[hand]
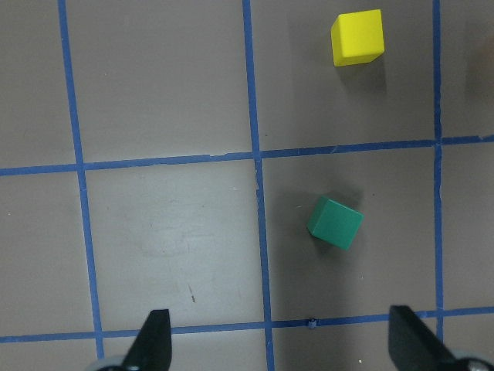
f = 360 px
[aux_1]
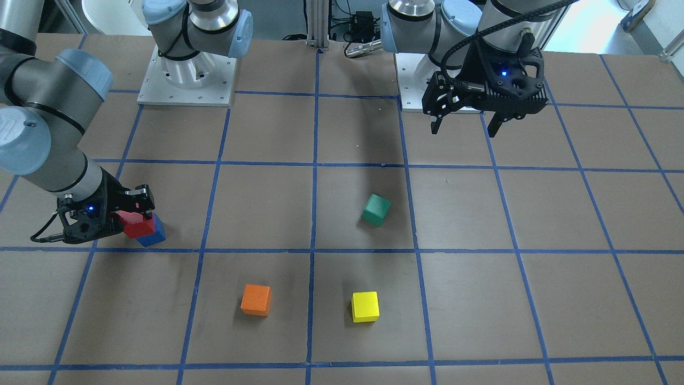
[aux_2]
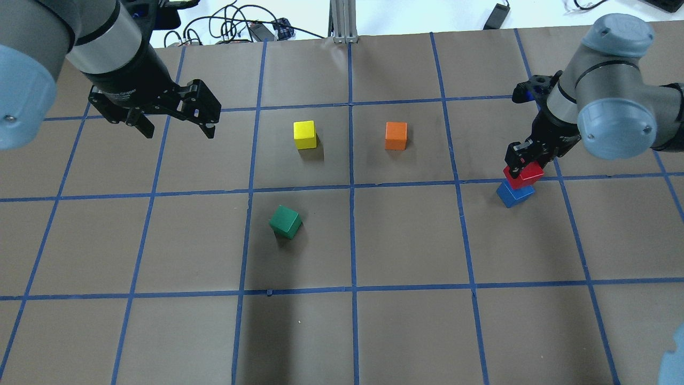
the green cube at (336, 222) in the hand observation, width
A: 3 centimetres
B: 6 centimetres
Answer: B
